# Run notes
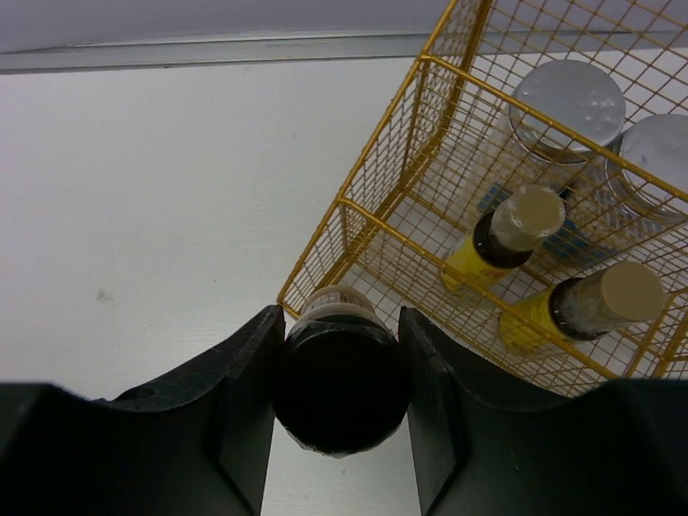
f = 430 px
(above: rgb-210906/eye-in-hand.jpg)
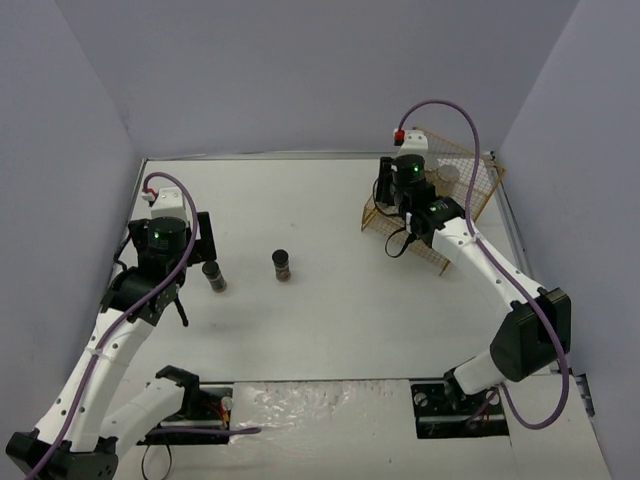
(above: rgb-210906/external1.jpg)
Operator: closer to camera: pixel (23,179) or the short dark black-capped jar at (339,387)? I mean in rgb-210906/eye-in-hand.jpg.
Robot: the short dark black-capped jar at (339,387)
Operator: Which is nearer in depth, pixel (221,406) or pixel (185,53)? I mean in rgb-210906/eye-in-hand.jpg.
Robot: pixel (221,406)
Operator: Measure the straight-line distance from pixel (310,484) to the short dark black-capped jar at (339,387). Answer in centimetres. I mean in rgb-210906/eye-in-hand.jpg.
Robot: approximately 27.6 centimeters
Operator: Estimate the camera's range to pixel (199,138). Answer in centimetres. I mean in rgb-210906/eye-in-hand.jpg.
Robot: approximately 44.1 centimeters
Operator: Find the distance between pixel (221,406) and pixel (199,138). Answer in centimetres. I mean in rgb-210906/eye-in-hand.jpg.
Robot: approximately 41.3 centimeters
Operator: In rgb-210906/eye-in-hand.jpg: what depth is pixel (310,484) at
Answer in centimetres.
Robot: approximately 34.6 centimeters
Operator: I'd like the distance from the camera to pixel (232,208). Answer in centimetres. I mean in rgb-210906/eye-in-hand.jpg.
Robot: approximately 41.6 centimeters
